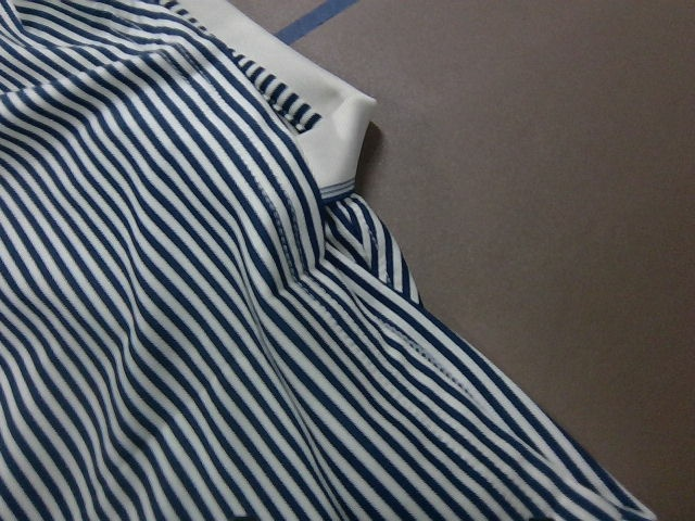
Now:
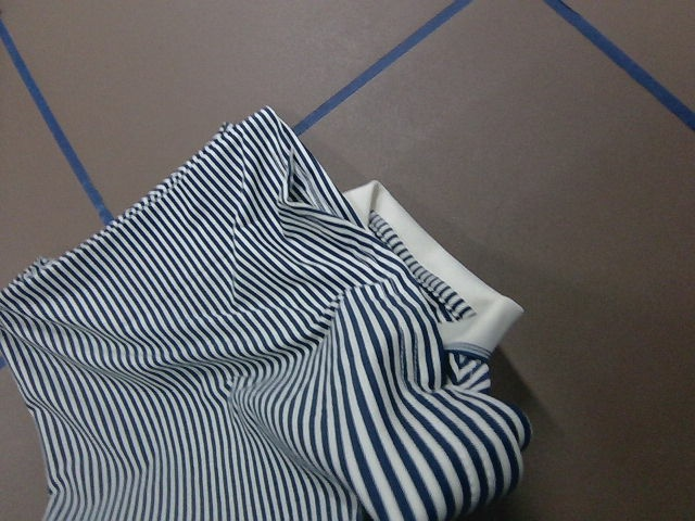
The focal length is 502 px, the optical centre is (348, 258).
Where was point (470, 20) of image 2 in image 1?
out of view
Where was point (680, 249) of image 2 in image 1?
out of view
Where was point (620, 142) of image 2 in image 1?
out of view
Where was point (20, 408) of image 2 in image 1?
out of view
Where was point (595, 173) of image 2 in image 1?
out of view
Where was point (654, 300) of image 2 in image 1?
out of view
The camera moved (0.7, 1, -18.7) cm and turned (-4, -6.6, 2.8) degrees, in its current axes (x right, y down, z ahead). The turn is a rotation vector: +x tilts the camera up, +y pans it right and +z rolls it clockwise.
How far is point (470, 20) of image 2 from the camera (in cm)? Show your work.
In image 1: out of view, so can't triangulate
Estimated depth ≈ 40.8 cm
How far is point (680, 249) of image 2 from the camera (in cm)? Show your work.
In image 1: out of view, so can't triangulate
Estimated depth ≈ 33.2 cm
